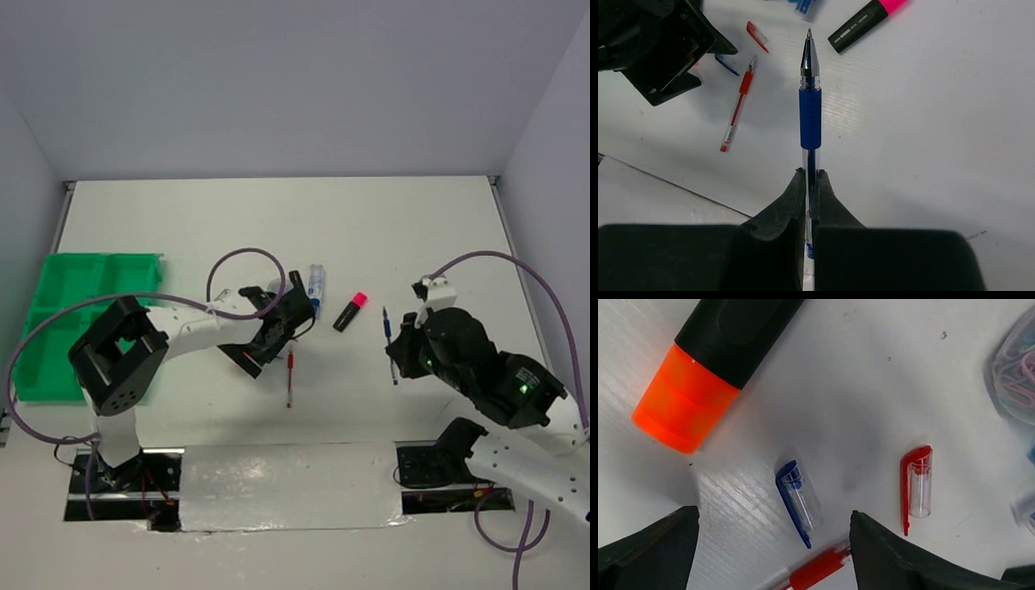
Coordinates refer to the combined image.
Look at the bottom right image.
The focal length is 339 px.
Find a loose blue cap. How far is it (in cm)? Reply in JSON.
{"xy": [798, 500], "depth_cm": 15.9}
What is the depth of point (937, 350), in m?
0.134
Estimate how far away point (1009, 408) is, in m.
0.141
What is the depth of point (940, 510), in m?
0.177
